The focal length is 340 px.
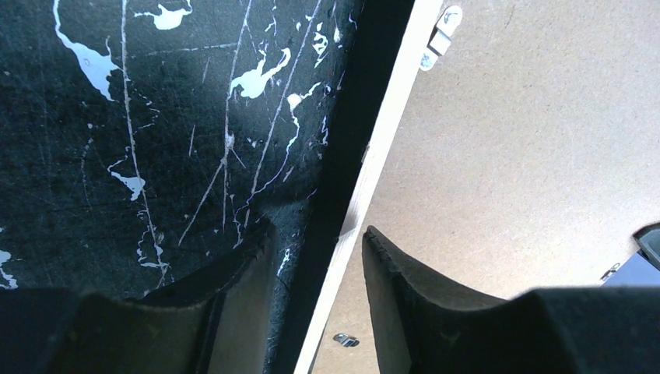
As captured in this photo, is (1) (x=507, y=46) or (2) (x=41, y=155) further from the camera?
(1) (x=507, y=46)

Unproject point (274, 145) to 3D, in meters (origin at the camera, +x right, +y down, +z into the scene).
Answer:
(-0.018, -0.016, 0.123)

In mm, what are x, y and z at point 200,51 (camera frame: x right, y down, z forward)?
(-33, -37, 88)

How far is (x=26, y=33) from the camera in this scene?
0.215 feet

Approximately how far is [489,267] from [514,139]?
5.17 inches

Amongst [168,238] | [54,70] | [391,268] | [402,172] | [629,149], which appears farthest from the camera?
[629,149]

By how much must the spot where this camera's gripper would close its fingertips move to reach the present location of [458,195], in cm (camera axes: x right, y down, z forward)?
(8.2, -1.4, 5.1)

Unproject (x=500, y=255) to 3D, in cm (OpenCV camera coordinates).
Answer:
(14.2, 5.2, 27.0)

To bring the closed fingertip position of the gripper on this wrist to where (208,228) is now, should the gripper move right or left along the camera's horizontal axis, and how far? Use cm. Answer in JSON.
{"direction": "left", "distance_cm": 4.1}

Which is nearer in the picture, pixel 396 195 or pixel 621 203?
pixel 396 195

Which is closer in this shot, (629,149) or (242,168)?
(242,168)

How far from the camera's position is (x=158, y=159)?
0.319 ft

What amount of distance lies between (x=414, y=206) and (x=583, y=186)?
15.4 centimetres

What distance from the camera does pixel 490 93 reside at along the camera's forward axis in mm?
161

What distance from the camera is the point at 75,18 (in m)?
0.069

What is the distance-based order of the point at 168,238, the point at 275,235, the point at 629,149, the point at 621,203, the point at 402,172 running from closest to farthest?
the point at 168,238 < the point at 275,235 < the point at 402,172 < the point at 629,149 < the point at 621,203

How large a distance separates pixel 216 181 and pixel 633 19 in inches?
8.68

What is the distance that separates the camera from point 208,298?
67 mm

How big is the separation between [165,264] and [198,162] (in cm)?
4.3

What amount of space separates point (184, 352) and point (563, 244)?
33.0cm

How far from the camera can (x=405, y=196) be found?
0.594 feet

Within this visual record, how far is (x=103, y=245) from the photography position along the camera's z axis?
0.334 ft

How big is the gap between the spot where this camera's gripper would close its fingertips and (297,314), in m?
0.070

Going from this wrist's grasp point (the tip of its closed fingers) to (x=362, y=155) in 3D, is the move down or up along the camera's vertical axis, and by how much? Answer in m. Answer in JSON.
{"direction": "up", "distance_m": 0.032}

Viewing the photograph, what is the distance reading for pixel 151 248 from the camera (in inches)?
4.46

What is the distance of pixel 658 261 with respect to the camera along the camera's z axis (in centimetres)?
30.1

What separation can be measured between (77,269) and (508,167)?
21.6cm
